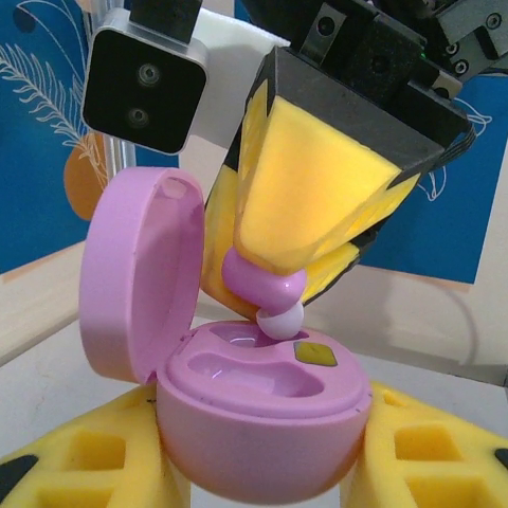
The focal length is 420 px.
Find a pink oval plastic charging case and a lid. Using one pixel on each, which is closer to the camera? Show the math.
Pink oval plastic charging case: at (261, 415), depth ~ 7.0 cm
Lid: at (150, 314), depth ~ 9.6 cm
Depths: 7.0 < 9.6
Closer to the camera: pink oval plastic charging case
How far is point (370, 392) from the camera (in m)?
0.083
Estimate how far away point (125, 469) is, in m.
0.066
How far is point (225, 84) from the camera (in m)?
0.167
